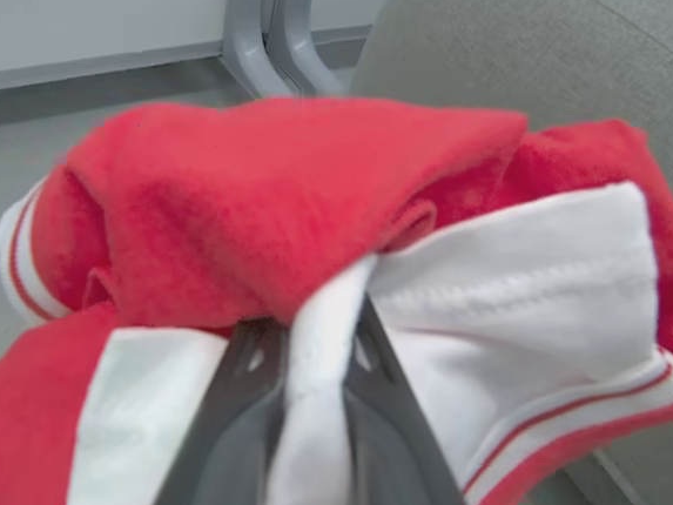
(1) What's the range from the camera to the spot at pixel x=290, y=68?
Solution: Somewhere near 70.4 cm.
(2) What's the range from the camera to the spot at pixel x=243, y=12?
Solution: Somewhere near 66.5 cm.
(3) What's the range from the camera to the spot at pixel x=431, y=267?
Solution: Somewhere near 10.0 cm.
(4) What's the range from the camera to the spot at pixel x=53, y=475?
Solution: Somewhere near 8.4 cm.
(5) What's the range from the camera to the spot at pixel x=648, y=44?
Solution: Somewhere near 34.2 cm.
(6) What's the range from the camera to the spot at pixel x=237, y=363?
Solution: Somewhere near 8.2 cm.
